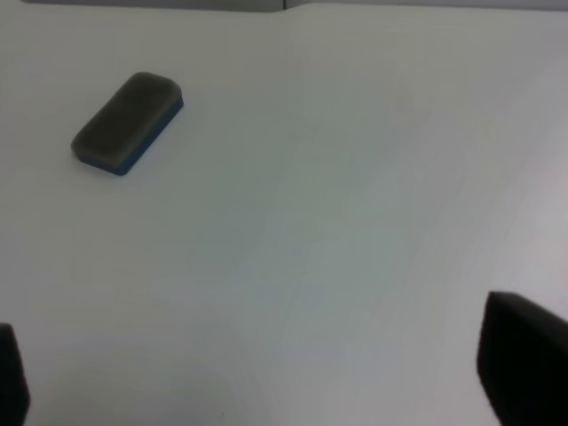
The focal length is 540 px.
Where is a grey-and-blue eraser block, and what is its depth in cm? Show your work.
Location: (111, 142)
Opposite edges: (91, 165), (167, 78)
Apparent size = √((167 - 91)² + (165 - 78)²) = 116 px
Actual size ≈ 11.2 cm
Depth = focal length · actual size / apparent size = 540 · 11.2 / 116 = 52.1 cm
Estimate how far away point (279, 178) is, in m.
0.472
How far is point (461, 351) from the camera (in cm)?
37.8
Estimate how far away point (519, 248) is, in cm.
42.3
